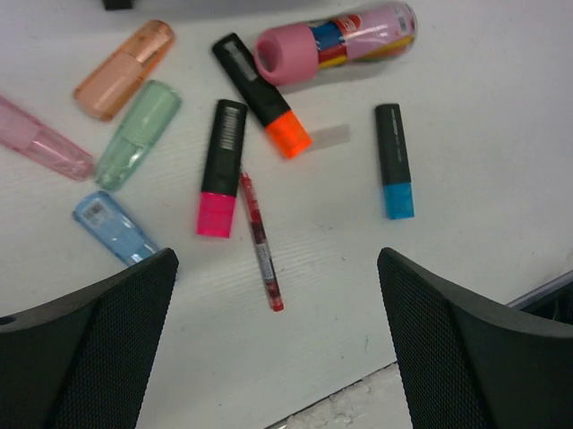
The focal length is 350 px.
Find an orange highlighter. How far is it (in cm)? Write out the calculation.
Location: (102, 94)
Edges: (85, 112), (171, 28)
Size in pixels = sqrt((171 - 85)^2 + (112 - 28)^2) = 120 px
True size ≈ 8.6 cm
Depth = focal length * true size / size in pixels = 350 * 8.6 / 120 = 25.1 cm
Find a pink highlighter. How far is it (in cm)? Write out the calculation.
Location: (24, 134)
Edges: (30, 158), (49, 129)
Size in pixels = sqrt((49 - 30)^2 + (158 - 129)^2) = 35 px
True size ≈ 2.2 cm
Depth = focal length * true size / size in pixels = 350 * 2.2 / 35 = 22.0 cm
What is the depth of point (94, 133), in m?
0.244
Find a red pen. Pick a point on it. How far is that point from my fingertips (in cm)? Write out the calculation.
Where the fingertips would meet: at (272, 274), depth ≈ 14.8 cm
Red pen: at (261, 245), depth ≈ 28.0 cm
Ahead = object depth - fingertip depth = 28.0 - 14.8 = 13.2 cm
Right of the fingertips ≈ -1.6 cm
Down from the fingertips ≈ -0.2 cm
Total distance = sqrt(ahead^2 + right^2 + down^2) = sqrt(13.2^2 + (-1.6)^2 + (-0.2)^2) = 13.3 cm
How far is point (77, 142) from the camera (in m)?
0.240
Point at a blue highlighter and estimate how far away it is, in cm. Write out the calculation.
Location: (397, 180)
Edges: (389, 103), (399, 218)
Size in pixels = sqrt((399 - 389)^2 + (218 - 103)^2) = 115 px
True size ≈ 10.4 cm
Depth = focal length * true size / size in pixels = 350 * 10.4 / 115 = 31.7 cm
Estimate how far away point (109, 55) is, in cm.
24.6
